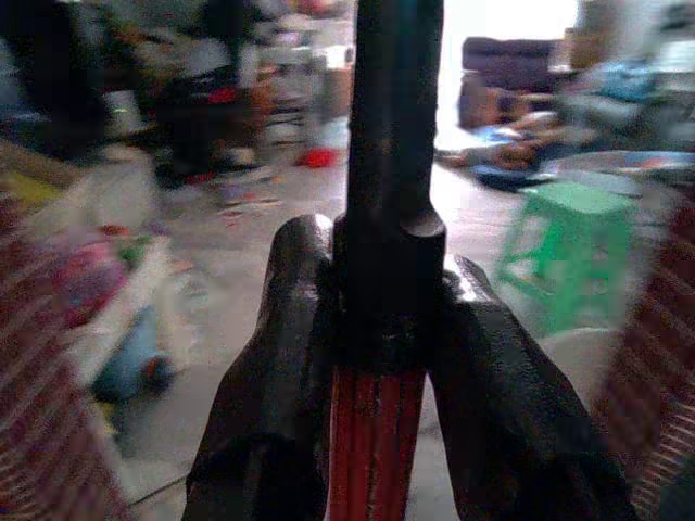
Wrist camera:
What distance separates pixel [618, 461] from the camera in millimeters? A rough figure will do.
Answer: 708
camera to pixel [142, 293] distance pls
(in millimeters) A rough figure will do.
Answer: 1007
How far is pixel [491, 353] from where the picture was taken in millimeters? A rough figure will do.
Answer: 67
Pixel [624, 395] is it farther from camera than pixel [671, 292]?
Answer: yes
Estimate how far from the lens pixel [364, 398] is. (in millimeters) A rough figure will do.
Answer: 89
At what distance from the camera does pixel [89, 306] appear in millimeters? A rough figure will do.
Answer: 865
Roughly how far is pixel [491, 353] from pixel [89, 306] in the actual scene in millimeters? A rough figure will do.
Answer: 962
